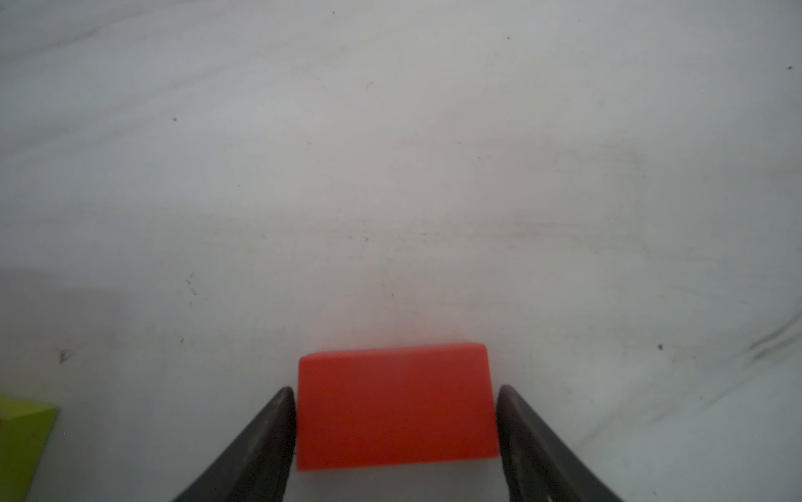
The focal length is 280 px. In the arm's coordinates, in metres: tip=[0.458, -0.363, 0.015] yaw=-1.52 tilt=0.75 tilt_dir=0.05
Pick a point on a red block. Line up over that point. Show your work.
Red block: at (399, 405)
Spot straight below the gripper: (394, 406)
Gap right in the image ≈ 0.001 m
Gap up in the image ≈ 0.002 m
Image right, in the arm's axes = (cos(yaw), sin(yaw)) = (cos(-1.52), sin(-1.52)) = (0.051, -0.999)
Image up, in the arm's axes = (-sin(yaw), cos(yaw)) = (0.999, 0.051)
Move = gap right × image right + gap up × image up = 0.001 × (0.051, -0.999) + 0.002 × (0.999, 0.051) = (0.002, -0.001) m
New position = tip + move = (0.458, -0.363) + (0.002, -0.001) = (0.460, -0.364) m
Distance to move = √(0.002² + (-0.001)²) = 0.002 m
Lined up already (within 0.02 m)? 0.002 < 0.02, so yes
